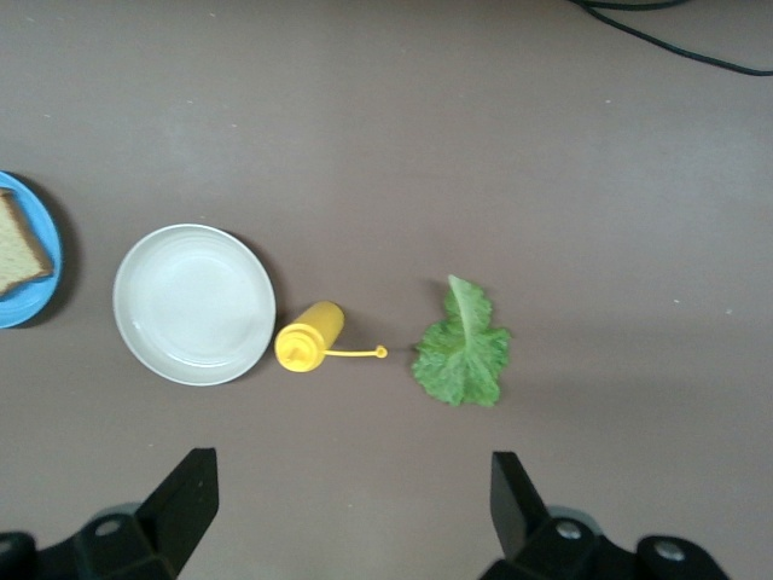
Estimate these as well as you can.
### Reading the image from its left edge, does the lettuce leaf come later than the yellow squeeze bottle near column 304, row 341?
yes

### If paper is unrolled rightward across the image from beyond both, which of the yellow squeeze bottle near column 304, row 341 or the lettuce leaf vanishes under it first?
the yellow squeeze bottle

